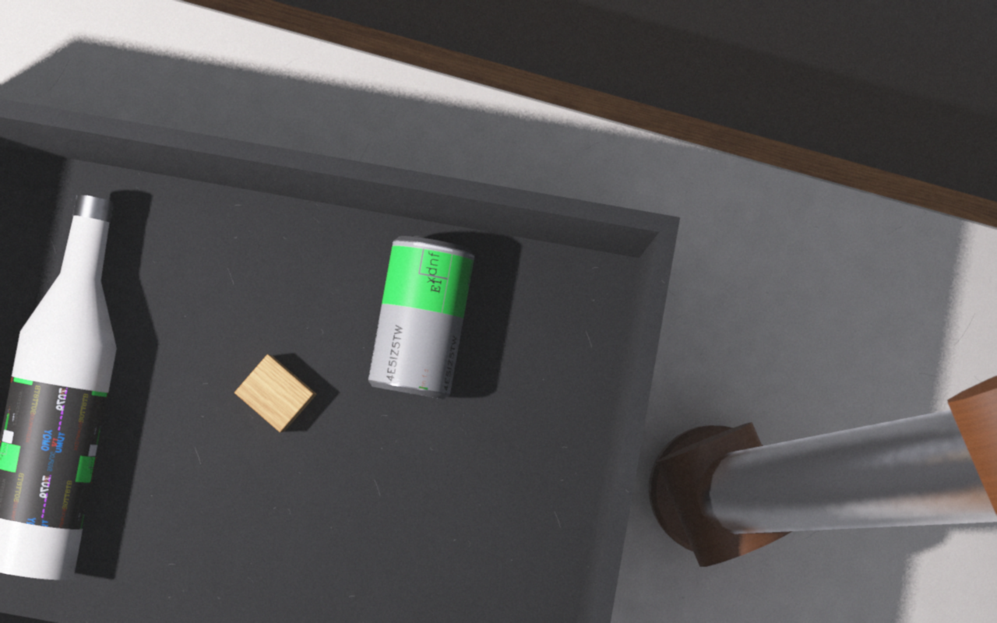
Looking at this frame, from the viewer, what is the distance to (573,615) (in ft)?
5.022

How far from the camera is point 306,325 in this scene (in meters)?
1.546

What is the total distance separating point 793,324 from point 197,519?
51.1 centimetres

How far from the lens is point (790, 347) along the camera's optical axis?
154.4cm

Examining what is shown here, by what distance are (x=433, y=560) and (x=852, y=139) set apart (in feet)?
2.967

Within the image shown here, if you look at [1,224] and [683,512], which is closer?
[683,512]

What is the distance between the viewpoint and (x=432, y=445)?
154.0cm

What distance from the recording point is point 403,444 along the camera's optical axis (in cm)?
154.0

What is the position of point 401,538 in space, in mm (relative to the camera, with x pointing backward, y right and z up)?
(-1536, -79, -185)

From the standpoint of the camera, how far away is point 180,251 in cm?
155.1

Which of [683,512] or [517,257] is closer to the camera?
[683,512]

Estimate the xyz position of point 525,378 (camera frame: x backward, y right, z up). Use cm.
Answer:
(-154.2, 2.2, -5.5)

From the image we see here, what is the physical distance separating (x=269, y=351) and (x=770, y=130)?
3.078 ft

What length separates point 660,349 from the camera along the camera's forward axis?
154.5 cm

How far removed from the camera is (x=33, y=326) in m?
1.483

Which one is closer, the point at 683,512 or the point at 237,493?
the point at 683,512

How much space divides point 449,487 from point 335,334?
0.156 meters
